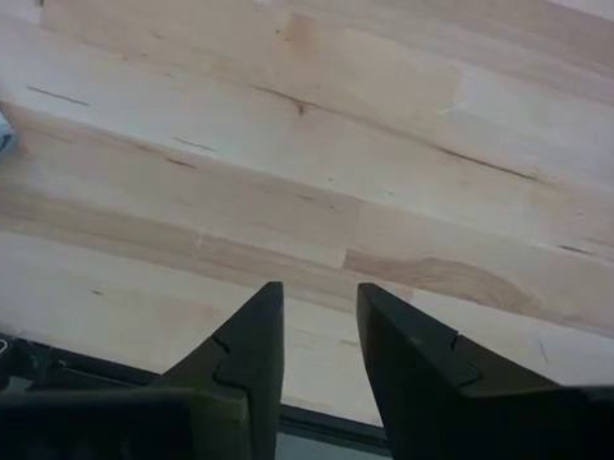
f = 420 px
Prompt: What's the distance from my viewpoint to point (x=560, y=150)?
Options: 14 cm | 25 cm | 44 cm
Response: 25 cm

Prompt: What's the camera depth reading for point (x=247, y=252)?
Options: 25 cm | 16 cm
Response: 25 cm

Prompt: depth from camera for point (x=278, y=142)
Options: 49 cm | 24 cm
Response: 24 cm

